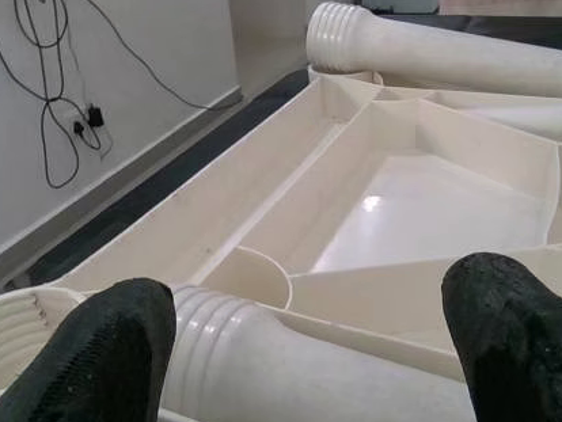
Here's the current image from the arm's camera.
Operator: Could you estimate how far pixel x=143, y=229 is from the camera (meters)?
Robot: 0.218 meters.
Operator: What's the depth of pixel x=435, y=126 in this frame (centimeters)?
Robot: Depth: 34.2 centimeters.
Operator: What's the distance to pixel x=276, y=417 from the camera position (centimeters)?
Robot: It's about 13.6 centimeters away.
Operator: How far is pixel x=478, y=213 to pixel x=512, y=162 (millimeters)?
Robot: Estimated: 45 millimeters.
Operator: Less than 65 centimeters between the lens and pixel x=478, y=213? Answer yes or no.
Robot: Yes
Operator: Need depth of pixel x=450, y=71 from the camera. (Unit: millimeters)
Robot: 361 millimeters, roughly.
